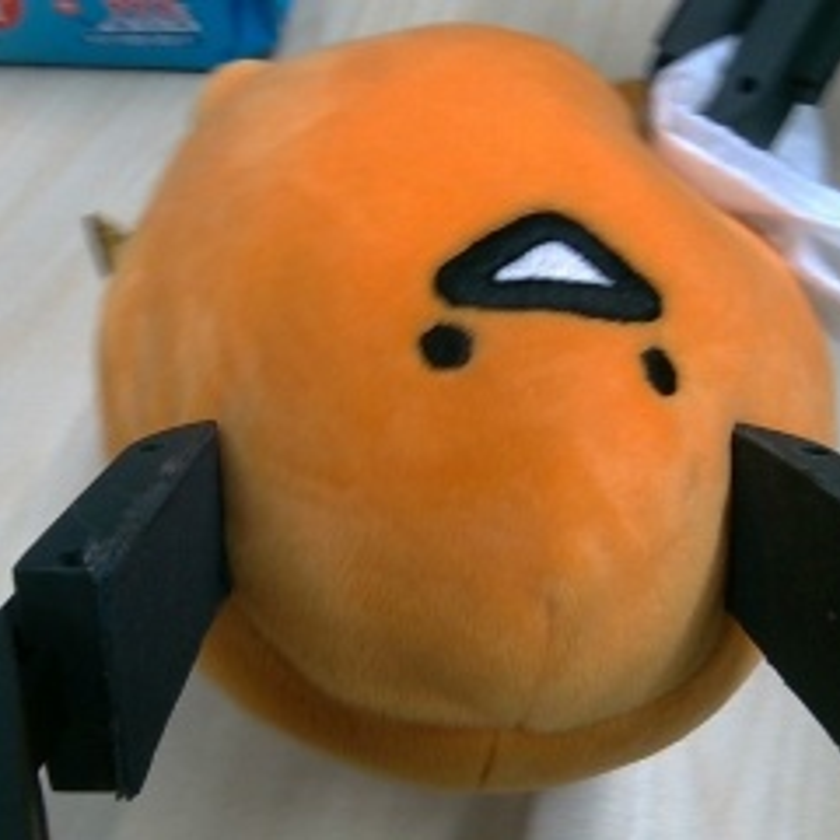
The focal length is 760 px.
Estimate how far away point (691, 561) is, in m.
0.082
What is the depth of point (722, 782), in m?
0.151
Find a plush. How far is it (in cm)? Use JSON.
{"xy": [470, 323], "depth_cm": 8.7}
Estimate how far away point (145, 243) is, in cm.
10.6
